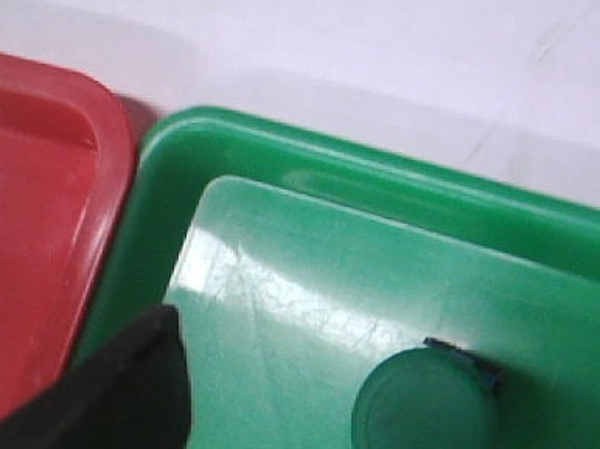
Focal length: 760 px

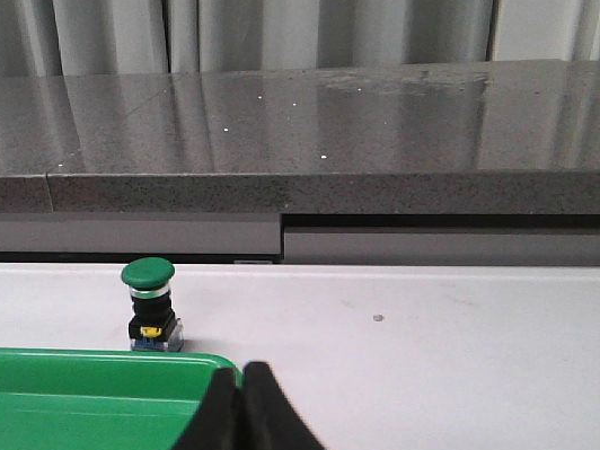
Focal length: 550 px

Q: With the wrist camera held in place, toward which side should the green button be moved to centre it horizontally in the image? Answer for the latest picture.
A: right
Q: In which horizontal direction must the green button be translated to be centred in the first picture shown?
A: left
